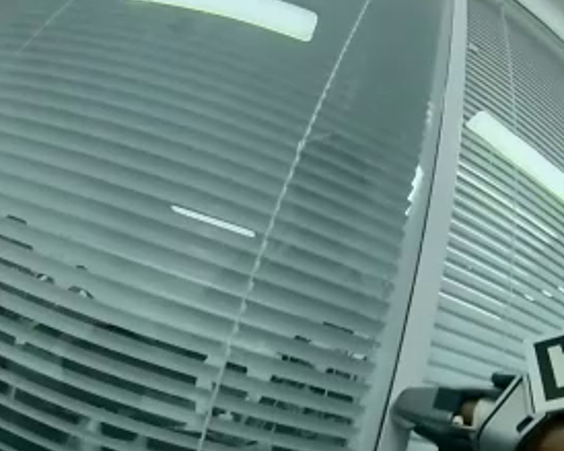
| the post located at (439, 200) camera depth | 34.5 centimetres |
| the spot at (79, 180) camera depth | 30.4 centimetres |
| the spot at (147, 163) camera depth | 32.3 centimetres |
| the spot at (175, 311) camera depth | 27.2 centimetres |
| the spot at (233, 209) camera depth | 31.9 centimetres |
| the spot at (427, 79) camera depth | 45.1 centimetres |
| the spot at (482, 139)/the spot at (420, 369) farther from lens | The spot at (482, 139) |
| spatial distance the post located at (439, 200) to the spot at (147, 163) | 32.1 centimetres |
